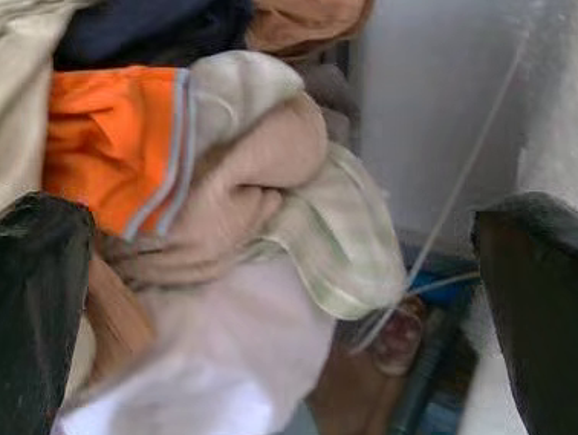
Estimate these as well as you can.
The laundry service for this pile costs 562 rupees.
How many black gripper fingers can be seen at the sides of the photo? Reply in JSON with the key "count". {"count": 2}
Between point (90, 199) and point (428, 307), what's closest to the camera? Should be point (90, 199).
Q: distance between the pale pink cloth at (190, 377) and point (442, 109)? That's roughly 77.7 cm.
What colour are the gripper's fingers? The gripper's fingers are black.
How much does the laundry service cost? 562 rupees
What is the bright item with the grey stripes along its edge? It is a piece of cloth or clothing.
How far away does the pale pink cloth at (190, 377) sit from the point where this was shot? Around 28.9 cm.
